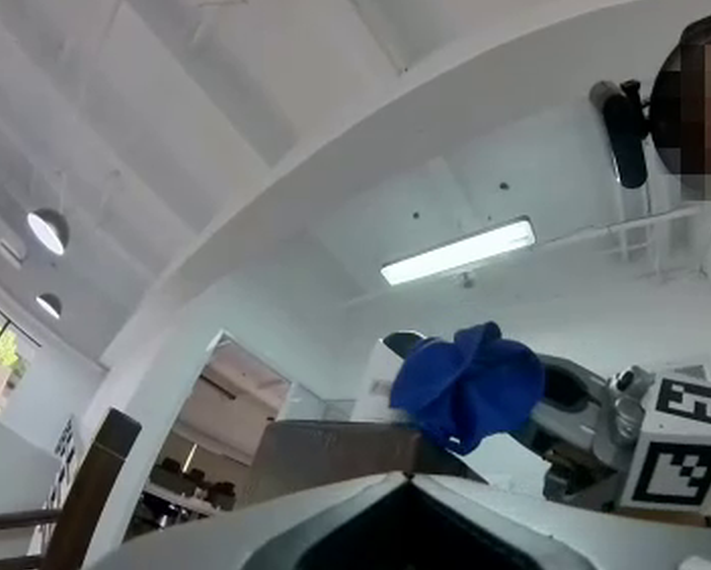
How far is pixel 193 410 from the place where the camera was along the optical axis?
13.716 ft

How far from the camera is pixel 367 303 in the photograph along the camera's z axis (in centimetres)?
406.3

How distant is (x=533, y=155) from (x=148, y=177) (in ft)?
10.962

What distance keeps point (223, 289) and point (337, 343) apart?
4.889ft

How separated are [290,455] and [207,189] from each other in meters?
2.940

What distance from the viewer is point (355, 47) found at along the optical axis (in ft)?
5.676

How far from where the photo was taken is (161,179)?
2.631 m

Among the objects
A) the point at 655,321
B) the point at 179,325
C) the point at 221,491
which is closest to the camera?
the point at 655,321

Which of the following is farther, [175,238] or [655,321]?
[175,238]

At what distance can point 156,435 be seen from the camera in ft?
7.543

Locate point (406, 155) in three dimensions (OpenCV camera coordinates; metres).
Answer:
(0.156, -0.429, 0.976)

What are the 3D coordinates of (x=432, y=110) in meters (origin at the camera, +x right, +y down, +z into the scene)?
(0.210, -0.523, 0.843)

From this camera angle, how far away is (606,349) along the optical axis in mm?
1912

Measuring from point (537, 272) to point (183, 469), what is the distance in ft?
17.630

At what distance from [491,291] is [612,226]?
1423mm

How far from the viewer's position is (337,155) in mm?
1054

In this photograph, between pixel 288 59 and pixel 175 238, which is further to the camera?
pixel 175 238

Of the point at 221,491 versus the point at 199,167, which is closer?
the point at 199,167

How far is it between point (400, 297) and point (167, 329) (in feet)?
8.413

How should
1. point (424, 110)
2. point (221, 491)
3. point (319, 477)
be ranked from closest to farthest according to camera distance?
1. point (319, 477)
2. point (424, 110)
3. point (221, 491)

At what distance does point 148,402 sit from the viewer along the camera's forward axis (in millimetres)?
2347

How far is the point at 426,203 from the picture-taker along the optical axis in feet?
9.358

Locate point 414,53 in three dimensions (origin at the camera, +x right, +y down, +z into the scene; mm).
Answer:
(312, -1468, 1711)
